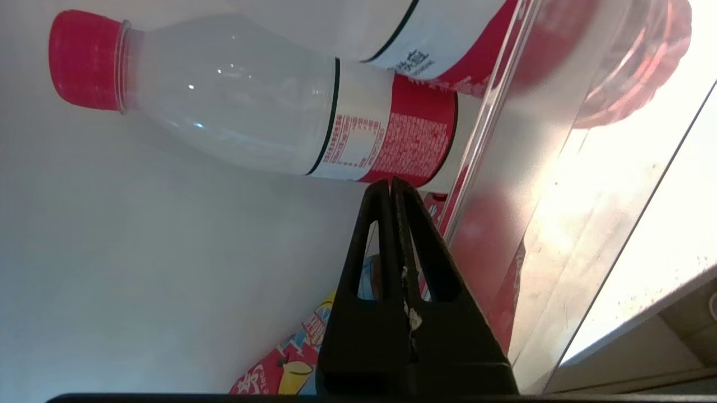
The distance from the camera to the spot at pixel (604, 330) is 47.9 cm.
In camera coordinates, the spot at pixel (603, 322) has a depth of 48.6 cm.
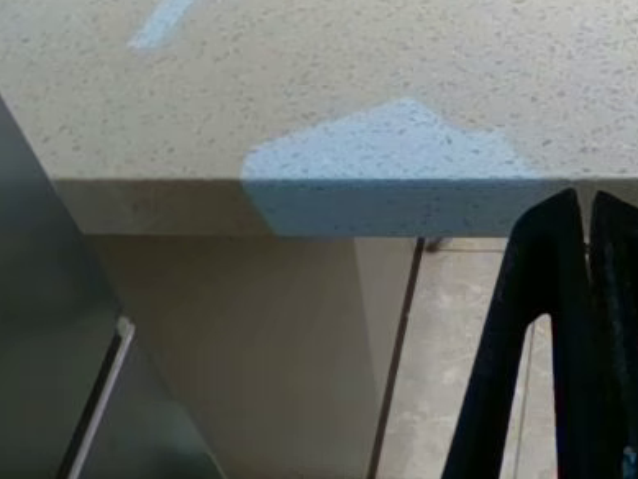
The distance from the camera to the spot at pixel (382, 89) is 52.4 cm.
In camera coordinates, the spot at pixel (148, 225) has a depth of 53.3 cm.
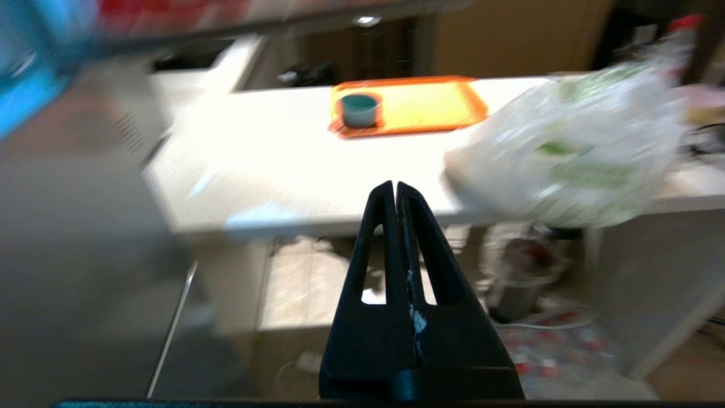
The distance from the camera to the bag at pixel (572, 152) is 56.9 cm.
In camera coordinates, the spot at pixel (516, 345) has a depth of 121.2 cm.
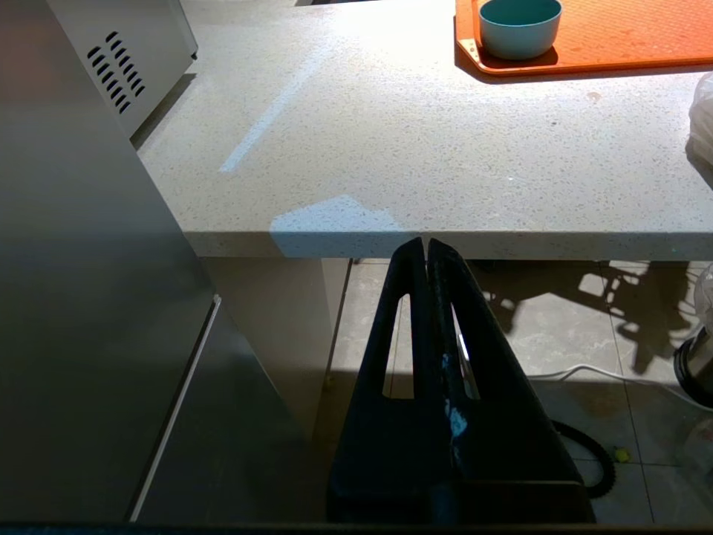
The distance from the camera to the grey-steel refrigerator at pixel (20, 296) is 26.9 cm.
In camera coordinates, the spot at pixel (269, 347) has a depth of 84.0 cm.
